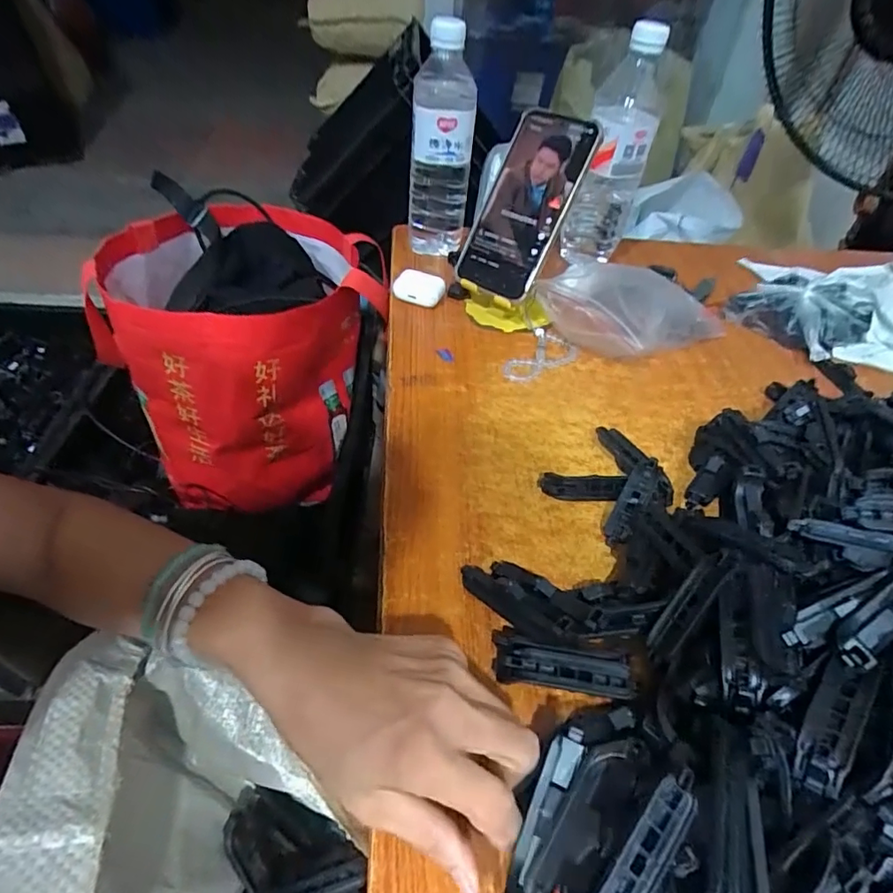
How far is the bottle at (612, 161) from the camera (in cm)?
55.4
